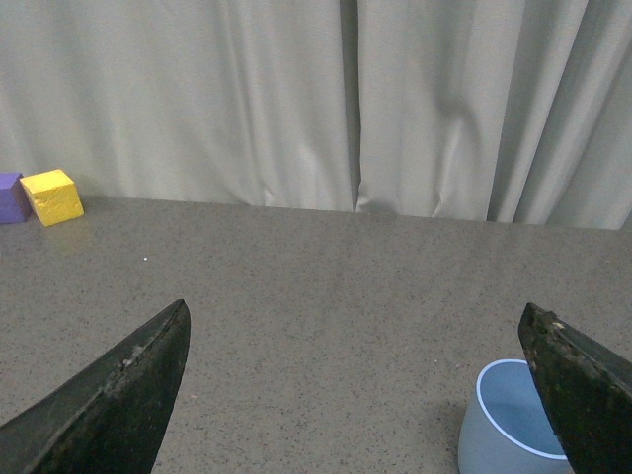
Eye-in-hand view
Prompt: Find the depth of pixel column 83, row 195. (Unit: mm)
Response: The depth is 698 mm.

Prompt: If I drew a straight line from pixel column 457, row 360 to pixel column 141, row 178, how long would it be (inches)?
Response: roughly 22 in

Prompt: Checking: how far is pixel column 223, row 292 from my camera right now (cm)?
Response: That's 50 cm.

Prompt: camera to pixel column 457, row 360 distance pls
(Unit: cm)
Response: Pixel column 457, row 360 sits about 43 cm away.

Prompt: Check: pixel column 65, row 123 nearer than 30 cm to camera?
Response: no

